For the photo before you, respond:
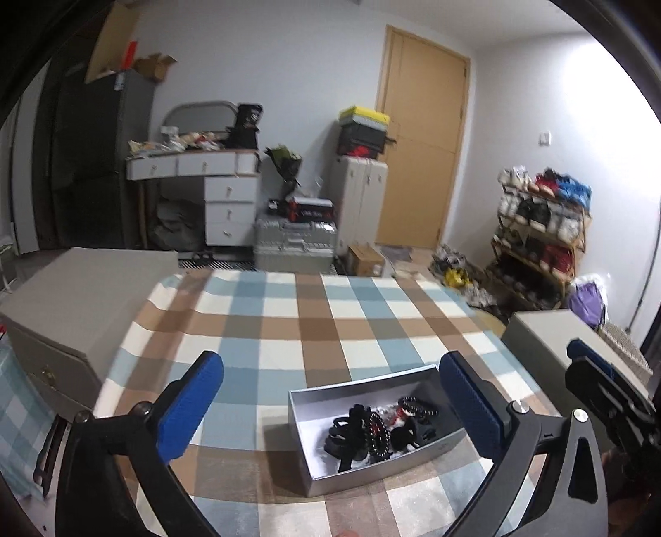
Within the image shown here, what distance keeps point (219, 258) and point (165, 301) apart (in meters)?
1.287

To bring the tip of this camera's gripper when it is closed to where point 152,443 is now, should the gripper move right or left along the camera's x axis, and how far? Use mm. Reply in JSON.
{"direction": "left", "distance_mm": 49}

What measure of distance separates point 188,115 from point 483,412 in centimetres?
217.3

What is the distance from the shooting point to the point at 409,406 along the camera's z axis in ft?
0.847

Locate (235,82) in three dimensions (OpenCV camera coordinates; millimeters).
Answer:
(-731, -1527, 1393)

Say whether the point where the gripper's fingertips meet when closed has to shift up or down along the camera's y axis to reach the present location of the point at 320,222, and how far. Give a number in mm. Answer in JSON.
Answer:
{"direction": "up", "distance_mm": 370}

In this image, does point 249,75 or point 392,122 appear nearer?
point 249,75

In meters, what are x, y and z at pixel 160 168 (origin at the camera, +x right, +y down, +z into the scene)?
(-1.077, -0.719, 1.223)

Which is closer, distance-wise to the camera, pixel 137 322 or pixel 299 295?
pixel 137 322

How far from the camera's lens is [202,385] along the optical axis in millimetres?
84

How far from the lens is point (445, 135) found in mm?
1871

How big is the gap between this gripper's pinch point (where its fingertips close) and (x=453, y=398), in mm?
67

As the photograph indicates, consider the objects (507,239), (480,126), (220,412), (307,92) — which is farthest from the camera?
(480,126)

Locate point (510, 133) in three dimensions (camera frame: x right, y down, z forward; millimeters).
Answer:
(1436, -1195, 1395)

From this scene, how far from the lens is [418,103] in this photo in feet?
5.590

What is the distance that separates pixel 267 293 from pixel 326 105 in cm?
180.0

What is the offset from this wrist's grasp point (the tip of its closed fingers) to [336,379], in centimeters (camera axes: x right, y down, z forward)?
(0.8, 9.7, 19.7)

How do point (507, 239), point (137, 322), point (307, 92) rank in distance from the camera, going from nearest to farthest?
point (137, 322) < point (507, 239) < point (307, 92)

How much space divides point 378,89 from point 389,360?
2.123 meters

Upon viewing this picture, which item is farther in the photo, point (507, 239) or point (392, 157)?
point (392, 157)

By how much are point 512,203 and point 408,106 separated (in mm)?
1214

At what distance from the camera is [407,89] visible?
64.36 inches

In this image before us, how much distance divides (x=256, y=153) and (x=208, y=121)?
581 mm

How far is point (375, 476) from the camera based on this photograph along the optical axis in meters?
0.184

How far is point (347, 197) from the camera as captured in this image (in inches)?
60.11

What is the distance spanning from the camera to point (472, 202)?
1.983m

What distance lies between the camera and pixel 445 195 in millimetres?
2157
